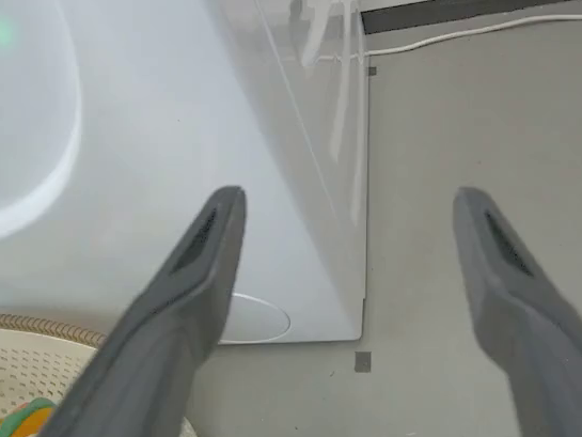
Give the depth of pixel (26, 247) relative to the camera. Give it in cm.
~43.9 centimetres.
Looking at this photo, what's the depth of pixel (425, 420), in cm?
~48.6 centimetres.
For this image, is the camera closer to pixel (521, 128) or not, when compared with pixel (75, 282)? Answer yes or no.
No.
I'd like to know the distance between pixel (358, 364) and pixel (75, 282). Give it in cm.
~28.1 centimetres.
